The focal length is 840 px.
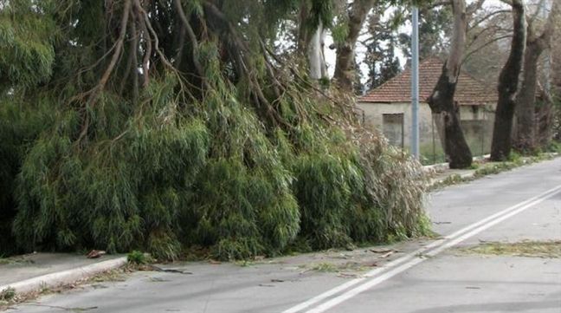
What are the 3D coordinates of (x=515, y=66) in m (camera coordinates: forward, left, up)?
(35.22, -9.88, 3.78)

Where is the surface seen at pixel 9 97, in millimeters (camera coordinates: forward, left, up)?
(12625, 4088, 887)

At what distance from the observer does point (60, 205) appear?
1166 cm

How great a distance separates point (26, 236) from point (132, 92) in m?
2.71

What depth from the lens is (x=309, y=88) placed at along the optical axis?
14.8 m

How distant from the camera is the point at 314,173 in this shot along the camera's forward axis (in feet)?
41.4

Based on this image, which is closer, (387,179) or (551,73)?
(387,179)

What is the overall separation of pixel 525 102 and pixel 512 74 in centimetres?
863

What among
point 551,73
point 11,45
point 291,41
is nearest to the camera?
point 11,45

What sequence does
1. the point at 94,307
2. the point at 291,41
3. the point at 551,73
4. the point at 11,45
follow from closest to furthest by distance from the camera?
the point at 94,307, the point at 11,45, the point at 291,41, the point at 551,73

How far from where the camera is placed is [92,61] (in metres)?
13.3

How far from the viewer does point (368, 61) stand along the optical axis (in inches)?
2677

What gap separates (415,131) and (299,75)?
11.9 m

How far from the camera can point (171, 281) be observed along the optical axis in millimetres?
10461

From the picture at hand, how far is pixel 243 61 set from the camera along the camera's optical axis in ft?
45.4

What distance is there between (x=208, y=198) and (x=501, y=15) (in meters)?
32.9

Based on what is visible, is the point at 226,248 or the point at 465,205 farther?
the point at 465,205

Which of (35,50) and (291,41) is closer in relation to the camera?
(35,50)

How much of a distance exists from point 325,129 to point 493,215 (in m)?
5.42

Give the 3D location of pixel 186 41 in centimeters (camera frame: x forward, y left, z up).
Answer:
(1384, 155, 190)

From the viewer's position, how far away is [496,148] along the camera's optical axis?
3825 cm

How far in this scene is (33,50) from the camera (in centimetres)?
1184

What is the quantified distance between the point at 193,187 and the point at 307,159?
1.86 m
